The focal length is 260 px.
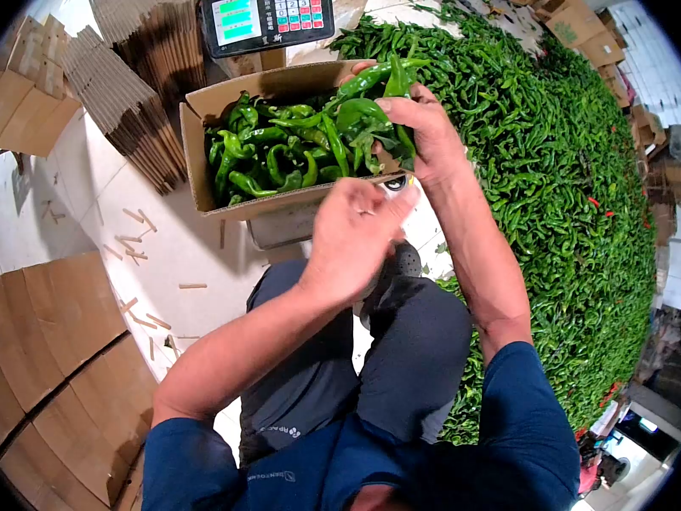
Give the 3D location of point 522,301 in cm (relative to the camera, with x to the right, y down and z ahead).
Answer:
(23.8, 5.9, 27.6)

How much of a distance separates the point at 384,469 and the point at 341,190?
270 mm

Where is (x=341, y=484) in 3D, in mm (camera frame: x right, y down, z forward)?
(3, 208, 169)

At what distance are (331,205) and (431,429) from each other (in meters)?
0.346

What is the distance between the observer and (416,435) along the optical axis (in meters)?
0.314

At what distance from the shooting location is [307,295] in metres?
0.215

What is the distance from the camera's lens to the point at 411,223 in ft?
2.477

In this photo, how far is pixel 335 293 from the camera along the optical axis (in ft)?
0.689

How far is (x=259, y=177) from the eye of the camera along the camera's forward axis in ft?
1.289

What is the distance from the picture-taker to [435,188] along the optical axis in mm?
270

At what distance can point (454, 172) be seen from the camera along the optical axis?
249 mm

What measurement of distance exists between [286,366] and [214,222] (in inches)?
19.84

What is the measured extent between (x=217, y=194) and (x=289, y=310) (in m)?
0.247

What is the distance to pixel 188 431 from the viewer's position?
19.6 cm

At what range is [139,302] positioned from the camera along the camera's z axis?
629mm

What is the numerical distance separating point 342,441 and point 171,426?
0.643 feet

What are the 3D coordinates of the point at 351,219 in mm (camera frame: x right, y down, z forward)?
(9, -31, 224)
